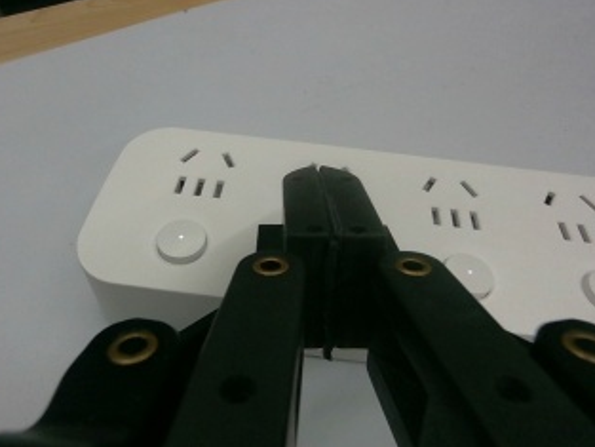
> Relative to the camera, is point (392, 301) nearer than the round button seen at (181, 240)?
yes
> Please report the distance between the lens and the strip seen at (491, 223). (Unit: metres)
I'd estimate 0.137 m.
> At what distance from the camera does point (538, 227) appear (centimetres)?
Its depth is about 13.8 cm.
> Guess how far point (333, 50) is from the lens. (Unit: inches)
The depth is 10.3 in.
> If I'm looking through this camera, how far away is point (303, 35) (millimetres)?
I'd say 271 mm.
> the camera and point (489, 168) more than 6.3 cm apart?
yes
